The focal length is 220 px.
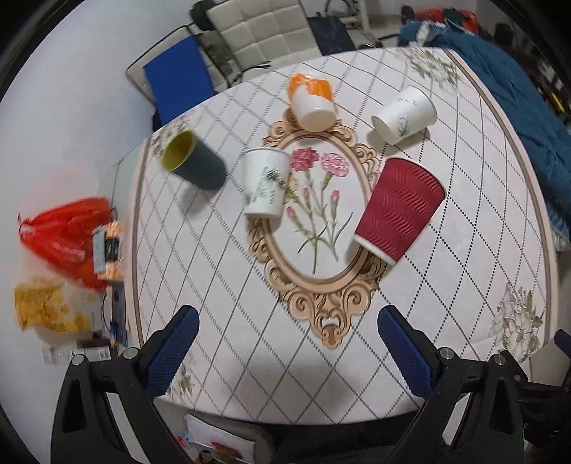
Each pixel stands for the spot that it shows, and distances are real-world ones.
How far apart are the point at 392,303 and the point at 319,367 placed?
134 mm

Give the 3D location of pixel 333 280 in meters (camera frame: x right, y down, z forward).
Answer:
(0.062, 0.051, 0.285)

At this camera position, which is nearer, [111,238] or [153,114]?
[111,238]

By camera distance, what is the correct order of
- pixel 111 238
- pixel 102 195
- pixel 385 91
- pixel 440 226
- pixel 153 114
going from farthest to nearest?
1. pixel 153 114
2. pixel 102 195
3. pixel 111 238
4. pixel 385 91
5. pixel 440 226

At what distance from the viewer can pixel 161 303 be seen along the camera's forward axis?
14.63 inches

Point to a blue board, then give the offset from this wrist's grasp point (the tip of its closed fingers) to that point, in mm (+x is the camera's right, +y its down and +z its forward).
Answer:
(178, 82), offset (-488, -752, 566)

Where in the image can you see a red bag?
(67,232)

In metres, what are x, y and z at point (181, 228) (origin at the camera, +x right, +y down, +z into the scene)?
(-0.201, -0.027, 0.381)

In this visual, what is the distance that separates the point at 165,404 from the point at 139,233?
407mm

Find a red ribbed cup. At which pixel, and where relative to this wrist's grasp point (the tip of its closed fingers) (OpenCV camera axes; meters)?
(399, 207), offset (0.119, -0.072, 0.078)

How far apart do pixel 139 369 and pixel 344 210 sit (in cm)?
28.9

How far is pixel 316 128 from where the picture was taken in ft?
1.01

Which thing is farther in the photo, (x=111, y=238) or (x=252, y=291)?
(x=111, y=238)

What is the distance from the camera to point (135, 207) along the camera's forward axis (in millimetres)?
445

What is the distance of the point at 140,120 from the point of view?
78.7cm

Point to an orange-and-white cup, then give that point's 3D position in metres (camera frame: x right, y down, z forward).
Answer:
(312, 101), at (0.037, -0.203, 0.268)

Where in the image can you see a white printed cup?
(266, 182)

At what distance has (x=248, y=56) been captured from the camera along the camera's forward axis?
76.5 centimetres

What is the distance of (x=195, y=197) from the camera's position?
1.252 ft

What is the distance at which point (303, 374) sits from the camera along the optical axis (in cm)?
27.4

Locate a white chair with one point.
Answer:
(257, 32)

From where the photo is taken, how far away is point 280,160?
0.28 m

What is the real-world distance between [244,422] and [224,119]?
0.59 metres
